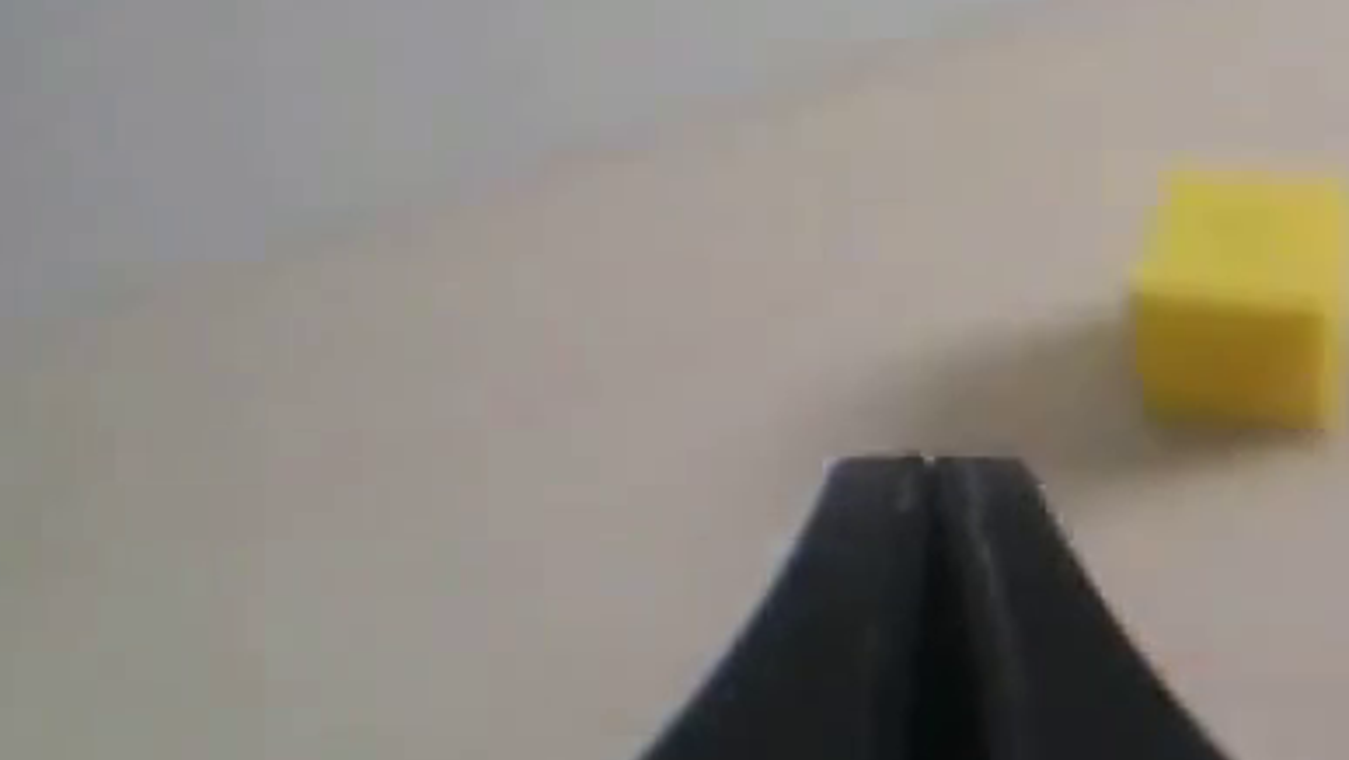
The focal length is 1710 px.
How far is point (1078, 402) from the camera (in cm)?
54.6
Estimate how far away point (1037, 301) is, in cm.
58.6
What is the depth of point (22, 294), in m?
0.682
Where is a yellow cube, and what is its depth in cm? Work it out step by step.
Location: (1239, 294)
Endpoints: (1233, 419), (1250, 176)
Size in pixels = sqrt((1250 - 1233)^2 + (419 - 176)^2) = 244 px
Actual size: about 7.5 cm
Depth = focal length * actual size / size in pixels = 1710 * 7.5 / 244 = 52.6 cm
